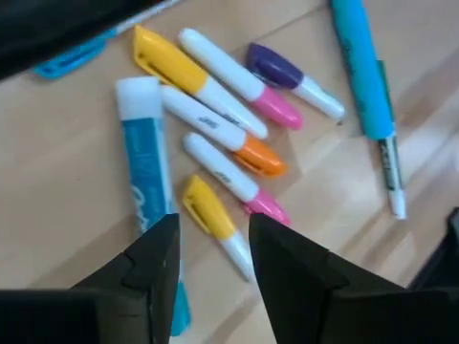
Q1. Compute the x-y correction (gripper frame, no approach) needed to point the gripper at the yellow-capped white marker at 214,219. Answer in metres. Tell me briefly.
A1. It's 0.003 m to the right and 0.021 m down.

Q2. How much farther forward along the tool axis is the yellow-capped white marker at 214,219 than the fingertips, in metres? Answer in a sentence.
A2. Along the tool axis, the yellow-capped white marker at 214,219 sits beyond the tool tip by 0.046 m.

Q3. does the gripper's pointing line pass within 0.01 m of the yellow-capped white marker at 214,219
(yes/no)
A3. No

